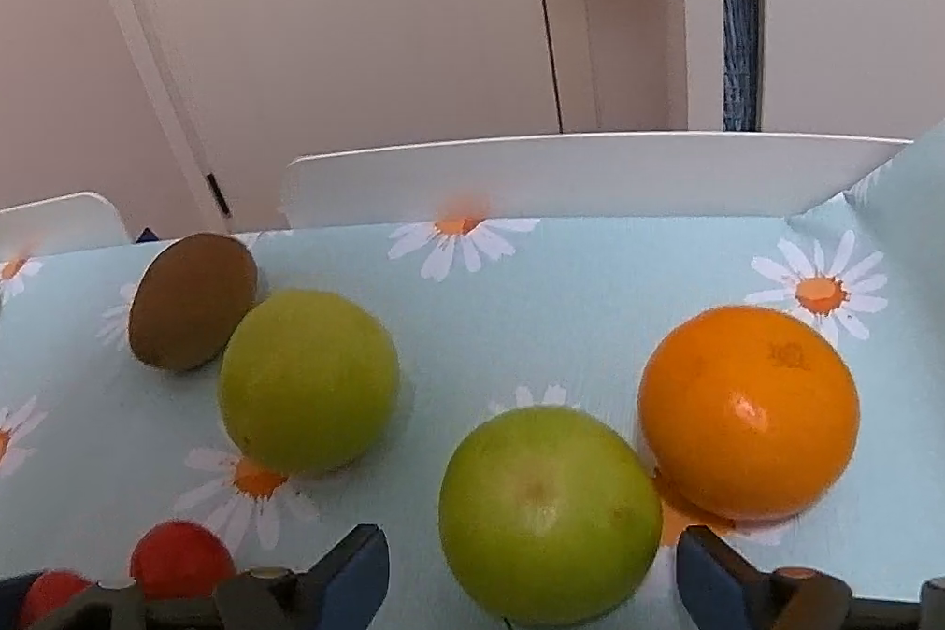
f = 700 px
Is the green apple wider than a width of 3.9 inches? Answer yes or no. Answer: no
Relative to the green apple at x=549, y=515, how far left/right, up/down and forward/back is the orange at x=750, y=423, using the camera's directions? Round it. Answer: 2 inches to the right, 1 inch up, 1 inch forward
